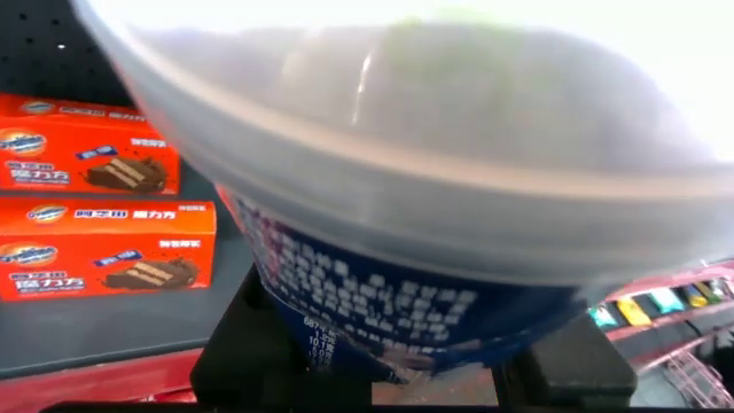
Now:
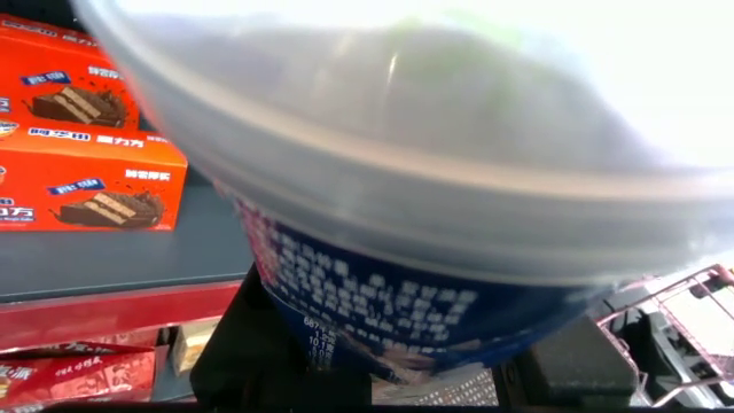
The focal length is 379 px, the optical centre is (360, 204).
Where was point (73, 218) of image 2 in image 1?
[118, 284]
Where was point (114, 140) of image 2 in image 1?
[148, 214]
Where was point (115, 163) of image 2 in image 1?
[149, 236]
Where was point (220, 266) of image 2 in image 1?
hidden
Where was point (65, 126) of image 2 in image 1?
[106, 205]
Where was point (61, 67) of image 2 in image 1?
[108, 141]
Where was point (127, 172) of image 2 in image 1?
[161, 243]
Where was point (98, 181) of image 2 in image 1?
[136, 252]
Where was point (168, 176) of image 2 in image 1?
[198, 243]
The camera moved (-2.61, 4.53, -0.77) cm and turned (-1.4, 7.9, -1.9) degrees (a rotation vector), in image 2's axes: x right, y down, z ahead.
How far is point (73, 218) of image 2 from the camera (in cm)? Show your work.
Same point in image 1: (118, 284)
Lens distortion: small
Without the rotation = (118, 284) rotated by (1.4, -7.9, 1.9) degrees = (36, 273)
Parallax in y = 273 − 218 = 55 px
Pixels from centre = 273 − 204 = 69 px
Depth = (focal length × move down − pixels from centre × move ahead) / parallax = (379 × 4.53 − 69 × (-0.77)) / 55 = (1716.87 − (-53.13)) / 55 = 1770 / 55 = 32.2 cm
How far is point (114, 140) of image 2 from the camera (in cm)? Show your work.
Same point in image 1: (148, 214)
Lens distortion: small
Without the rotation = (148, 214) rotated by (1.4, -7.9, 1.9) degrees = (73, 197)
Parallax in y = 197 − 140 = 57 px
Pixels from centre = 197 − 204 = -7 px
Depth = (focal length × move down − pixels from centre × move ahead) / parallax = (379 × 4.53 − (-7) × (-0.77)) / 57 = (1716.87 − 5.39) / 57 = 1711.48 / 57 = 30.0 cm
